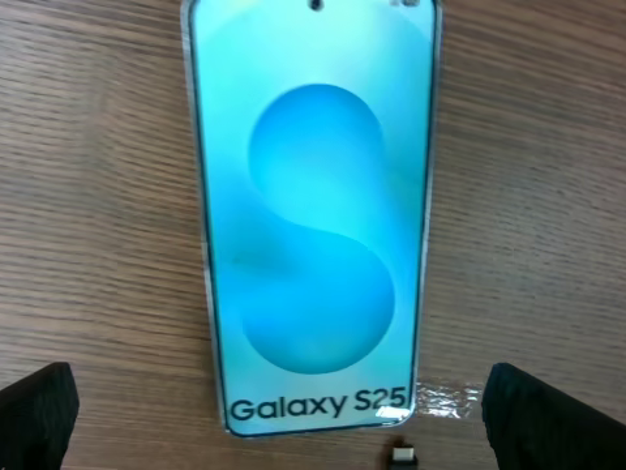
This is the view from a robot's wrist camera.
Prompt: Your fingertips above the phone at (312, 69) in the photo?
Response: no

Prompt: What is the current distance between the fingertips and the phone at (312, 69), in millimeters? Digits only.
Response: 83

